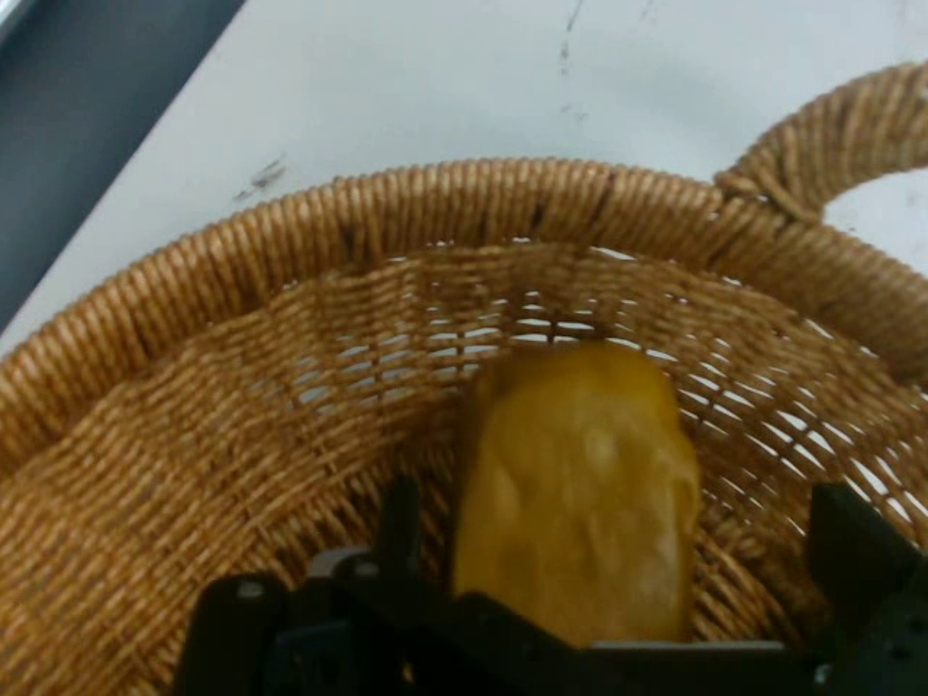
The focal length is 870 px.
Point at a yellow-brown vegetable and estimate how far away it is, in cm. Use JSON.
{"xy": [577, 506], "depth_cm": 17.4}
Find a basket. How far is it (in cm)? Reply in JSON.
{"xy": [210, 419], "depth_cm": 20.0}
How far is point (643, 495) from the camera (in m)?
0.176
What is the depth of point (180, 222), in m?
0.263
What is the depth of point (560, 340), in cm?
21.6
